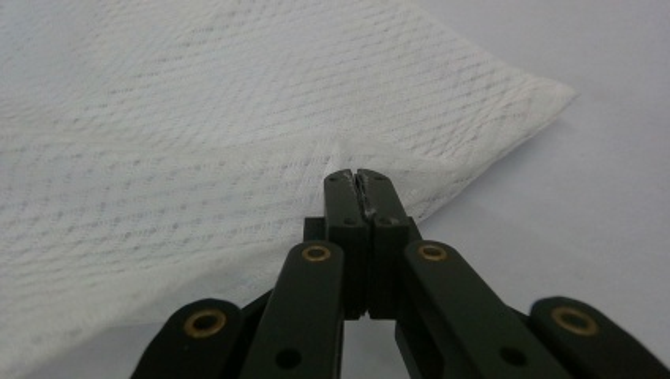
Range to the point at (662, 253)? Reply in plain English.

That's 130 millimeters.

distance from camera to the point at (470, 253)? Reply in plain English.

About 140 millimeters.

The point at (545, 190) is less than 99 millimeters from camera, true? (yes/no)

no

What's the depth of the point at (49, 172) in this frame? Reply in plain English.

Estimated at 166 millimeters.

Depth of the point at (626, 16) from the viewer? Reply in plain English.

About 178 millimeters.

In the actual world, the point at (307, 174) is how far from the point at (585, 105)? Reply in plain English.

My estimate is 135 millimeters.

